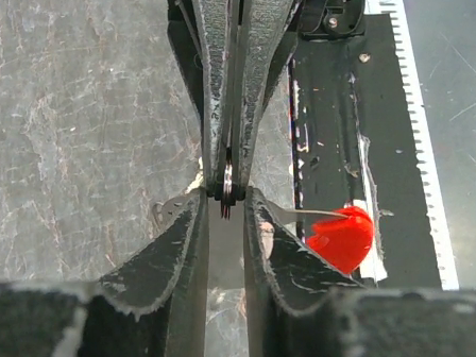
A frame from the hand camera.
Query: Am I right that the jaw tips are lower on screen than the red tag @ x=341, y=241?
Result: No.
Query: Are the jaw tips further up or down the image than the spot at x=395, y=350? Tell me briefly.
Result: The jaw tips are further up in the image.
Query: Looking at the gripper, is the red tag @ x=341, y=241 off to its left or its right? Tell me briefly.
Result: Right, that's it.
